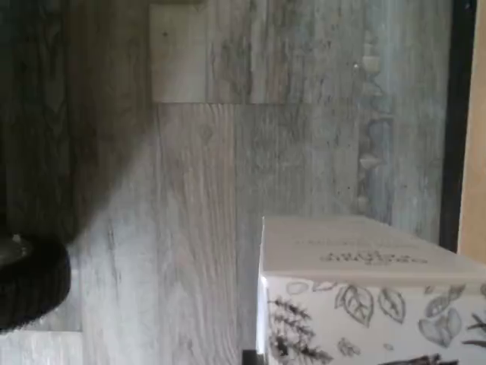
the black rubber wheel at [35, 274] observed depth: 426 mm.
